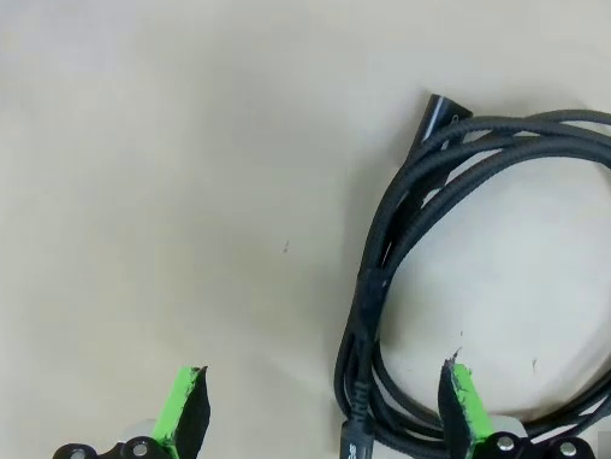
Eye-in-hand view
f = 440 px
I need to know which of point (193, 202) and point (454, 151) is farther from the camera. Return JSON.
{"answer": "point (193, 202)"}
